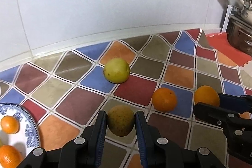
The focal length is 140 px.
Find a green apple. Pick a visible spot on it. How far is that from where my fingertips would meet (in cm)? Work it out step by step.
Where the fingertips would meet: at (120, 115), depth ~ 13.1 cm
Green apple: at (117, 70), depth ~ 24.8 cm
Ahead = object depth - fingertip depth = 24.8 - 13.1 = 11.7 cm
Right of the fingertips ~ -0.6 cm
Down from the fingertips ~ -5.0 cm
Straight-line distance = sqrt(ahead**2 + right**2 + down**2) = sqrt(11.7**2 + (-0.6)**2 + (-5.0)**2) = 12.7 cm
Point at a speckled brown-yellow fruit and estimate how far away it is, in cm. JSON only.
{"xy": [121, 120], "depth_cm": 11.0}
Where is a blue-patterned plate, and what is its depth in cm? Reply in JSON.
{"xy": [30, 125], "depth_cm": 18.1}
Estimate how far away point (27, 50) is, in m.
0.266
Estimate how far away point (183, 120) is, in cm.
20.6
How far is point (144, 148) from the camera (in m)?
0.074
